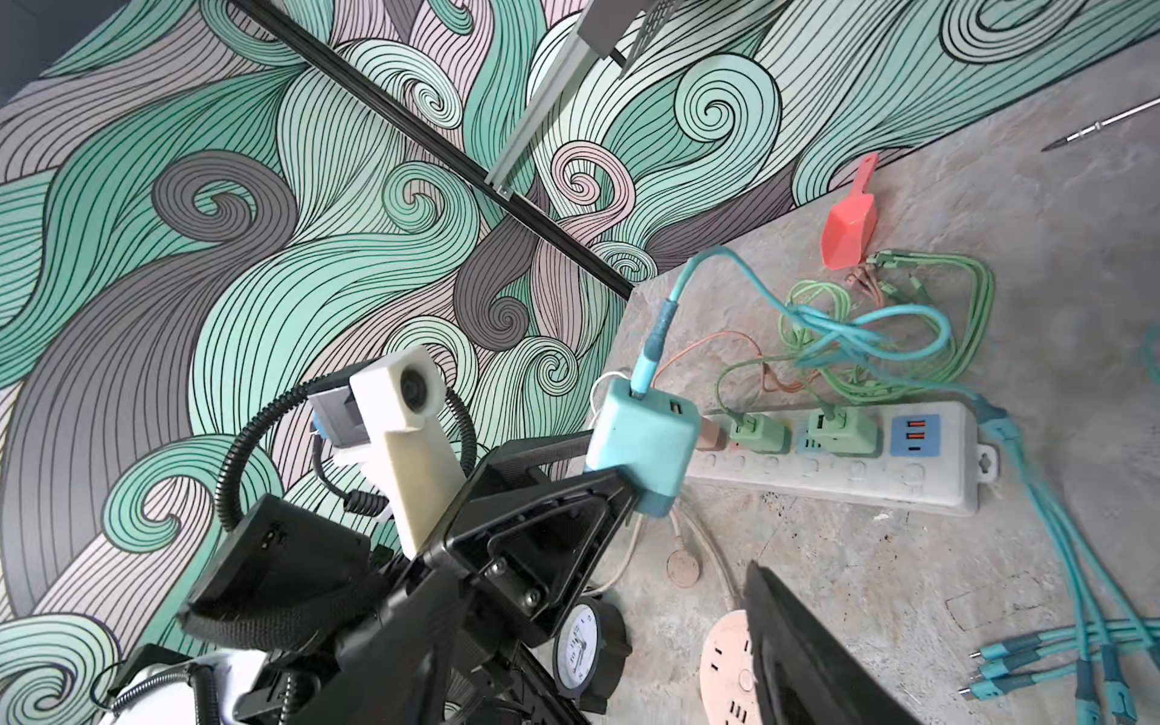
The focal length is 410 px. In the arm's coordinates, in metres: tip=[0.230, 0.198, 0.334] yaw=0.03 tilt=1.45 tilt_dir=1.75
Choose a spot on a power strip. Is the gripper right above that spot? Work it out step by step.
Power strip: pixel (834, 484)
Spot straight below the gripper: below the picture
Offset right in the picture: about -0.018 m
Offset up in the picture: about 0.178 m
Picture right, in the arm's axes = (cos(yaw), sin(yaw)) = (cos(0.03), sin(0.03)) = (1.000, 0.030)
Picture up, in the arm's axes = (-sin(yaw), cos(yaw)) = (-0.030, 1.000)
Move = offset right * picture right + offset up * picture up = -0.018 * (1.000, 0.030) + 0.178 * (-0.030, 1.000) = (-0.023, 0.177) m
Target = tip + move = (0.230, 0.198) + (-0.023, 0.177) = (0.207, 0.375) m
Distance to move = sqrt((-0.023)^2 + 0.177^2) = 0.178 m
Lined up (within 0.02 m)? 0.178 >= 0.02, so no
